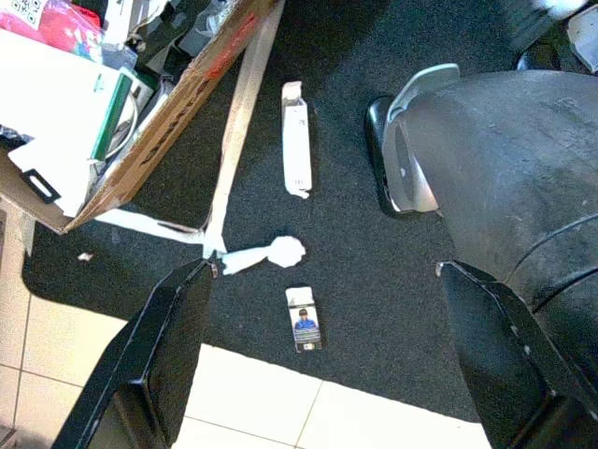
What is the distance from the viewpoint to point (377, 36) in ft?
1.843

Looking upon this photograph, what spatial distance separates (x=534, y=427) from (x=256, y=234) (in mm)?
585

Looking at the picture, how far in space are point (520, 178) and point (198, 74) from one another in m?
0.405

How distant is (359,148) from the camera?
604mm

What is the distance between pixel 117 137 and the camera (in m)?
0.476

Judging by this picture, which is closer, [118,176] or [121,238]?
[118,176]

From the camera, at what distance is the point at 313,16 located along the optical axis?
55.3 cm

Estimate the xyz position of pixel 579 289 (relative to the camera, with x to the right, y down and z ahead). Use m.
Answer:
(0.070, 0.018, 0.094)

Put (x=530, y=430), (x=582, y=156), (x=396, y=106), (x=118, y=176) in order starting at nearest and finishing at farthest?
(x=530, y=430)
(x=582, y=156)
(x=396, y=106)
(x=118, y=176)

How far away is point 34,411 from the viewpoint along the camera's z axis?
0.767 metres

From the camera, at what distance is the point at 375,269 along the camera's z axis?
2.154ft

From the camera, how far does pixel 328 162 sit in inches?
23.99

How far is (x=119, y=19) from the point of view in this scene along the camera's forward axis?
439 millimetres

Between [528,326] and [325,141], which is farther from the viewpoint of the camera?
[325,141]

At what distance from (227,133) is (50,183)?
0.833 feet

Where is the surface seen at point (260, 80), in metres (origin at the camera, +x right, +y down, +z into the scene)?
(-0.068, -0.211, 0.575)

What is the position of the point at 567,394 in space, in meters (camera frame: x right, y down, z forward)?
(0.044, 0.029, 0.062)

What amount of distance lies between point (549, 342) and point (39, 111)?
0.546 meters

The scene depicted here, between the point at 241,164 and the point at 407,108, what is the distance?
15.69 inches

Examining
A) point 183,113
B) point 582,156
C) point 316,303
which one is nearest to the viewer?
point 582,156

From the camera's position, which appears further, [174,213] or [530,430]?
[174,213]

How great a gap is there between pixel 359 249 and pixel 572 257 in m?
0.552

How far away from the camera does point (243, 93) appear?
579 mm
